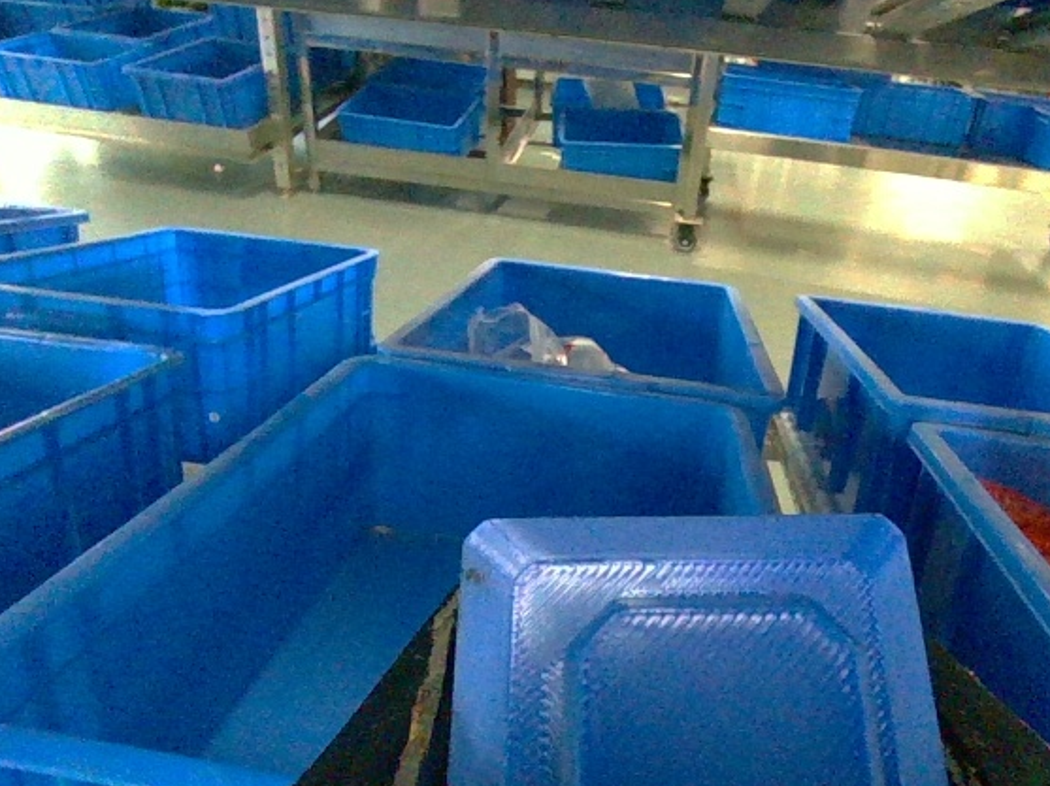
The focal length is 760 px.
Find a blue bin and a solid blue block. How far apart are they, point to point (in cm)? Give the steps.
Blue bin: at (261, 315), depth ≈ 75.2 cm
Solid blue block: at (692, 694), depth ≈ 6.6 cm
Offset in the image plane ≈ 37.6 cm
Depth offset = 75.2 − 6.6 = 68.6 cm
Total distance = √(offset in the image plane² + depth offset²) = √(37.6² + 68.6²) = 78.2 cm
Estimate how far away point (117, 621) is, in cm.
33.2
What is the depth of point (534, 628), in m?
0.07
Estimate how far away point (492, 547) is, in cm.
6.9
